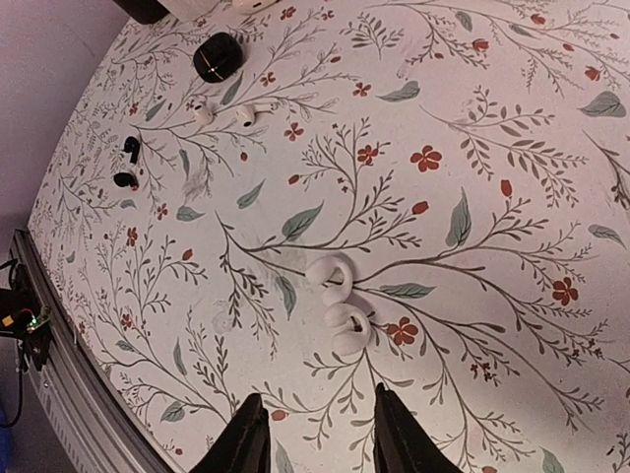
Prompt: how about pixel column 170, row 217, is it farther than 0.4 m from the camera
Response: nope

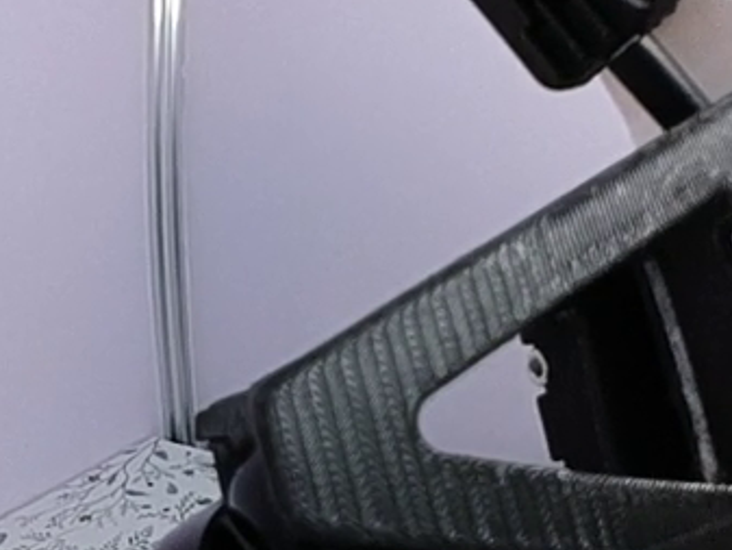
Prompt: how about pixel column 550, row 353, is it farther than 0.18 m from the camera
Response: nope

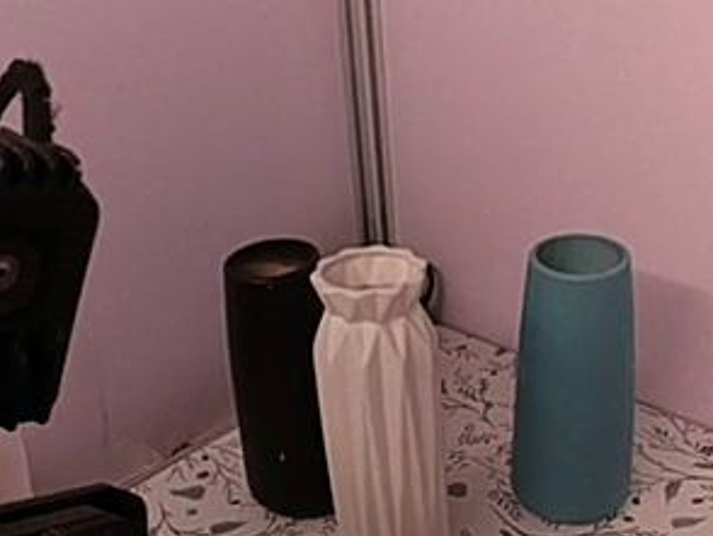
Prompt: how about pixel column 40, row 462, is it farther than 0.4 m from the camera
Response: yep

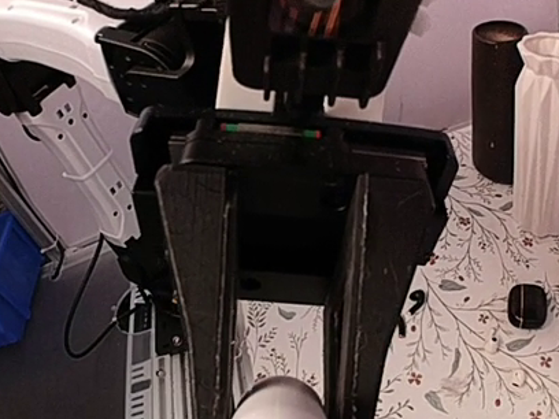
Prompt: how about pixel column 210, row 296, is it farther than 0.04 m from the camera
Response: yep

